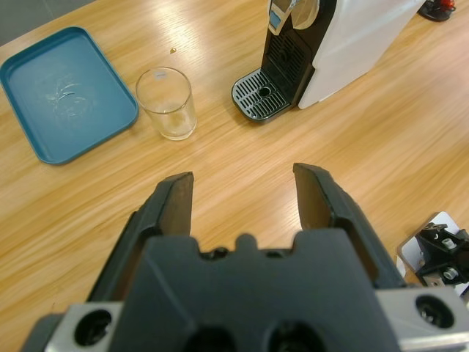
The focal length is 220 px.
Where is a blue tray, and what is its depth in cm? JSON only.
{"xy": [69, 98], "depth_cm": 36.1}
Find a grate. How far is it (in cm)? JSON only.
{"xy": [258, 98], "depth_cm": 35.9}
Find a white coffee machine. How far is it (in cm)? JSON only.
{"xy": [323, 43], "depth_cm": 24.1}
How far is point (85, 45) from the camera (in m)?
0.386
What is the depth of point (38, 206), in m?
0.319
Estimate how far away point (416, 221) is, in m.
0.347
